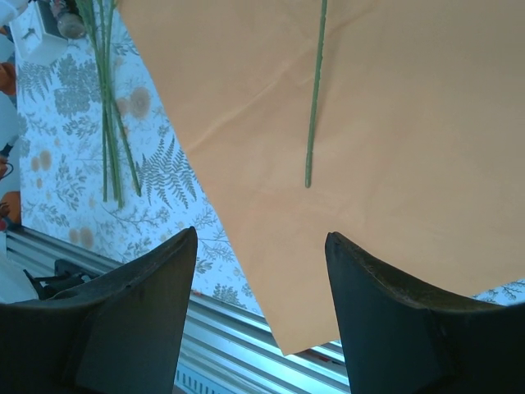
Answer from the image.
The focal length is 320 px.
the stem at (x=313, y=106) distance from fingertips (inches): 9
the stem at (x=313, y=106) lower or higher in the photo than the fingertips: higher
